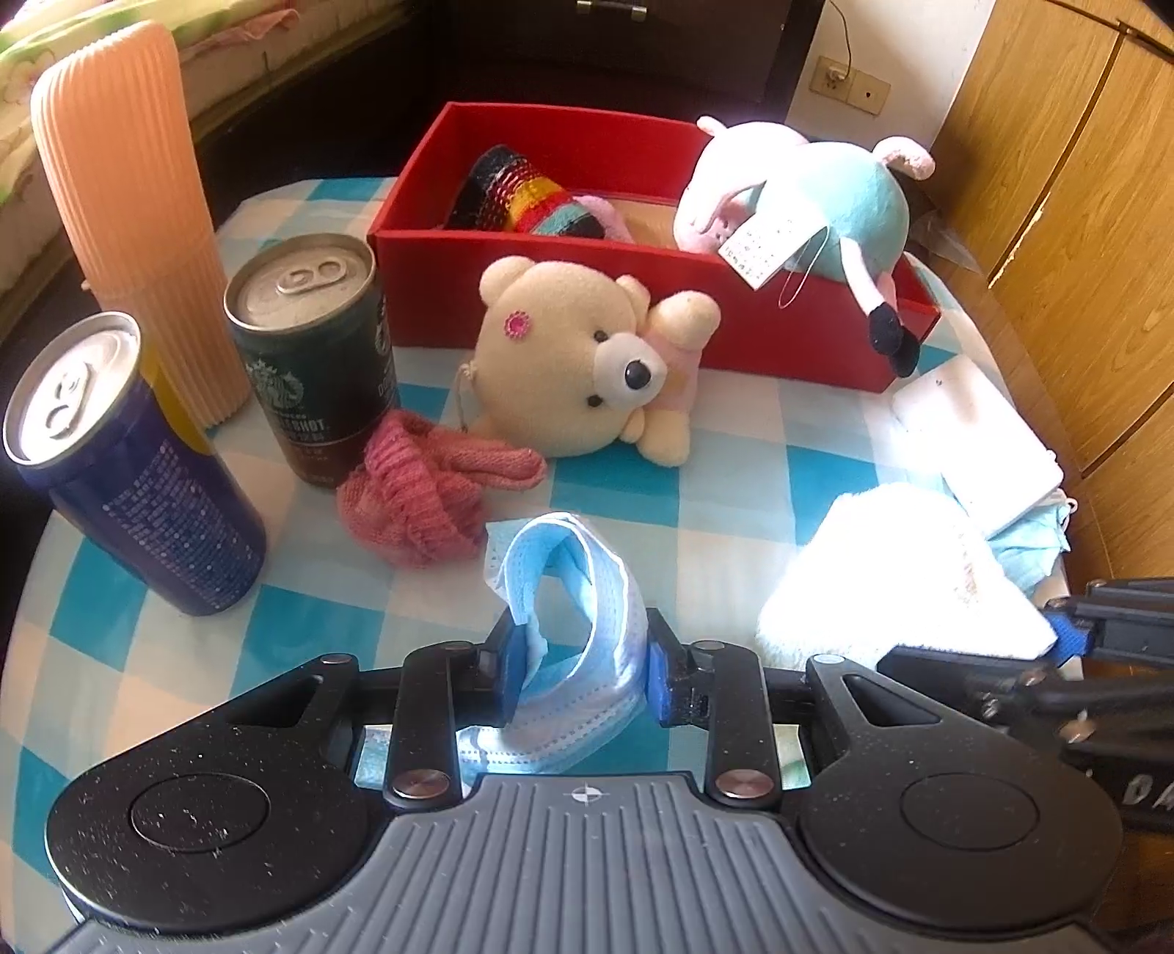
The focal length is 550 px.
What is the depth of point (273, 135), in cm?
36.0
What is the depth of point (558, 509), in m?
0.225
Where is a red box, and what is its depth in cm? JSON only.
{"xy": [593, 150], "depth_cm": 32.8}
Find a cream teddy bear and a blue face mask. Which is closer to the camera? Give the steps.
Cream teddy bear: pixel (572, 365), depth ≈ 20.0 cm
Blue face mask: pixel (577, 704), depth ≈ 11.2 cm
Compare the depths: 11.2 < 20.0
Closer: blue face mask
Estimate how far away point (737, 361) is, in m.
0.270
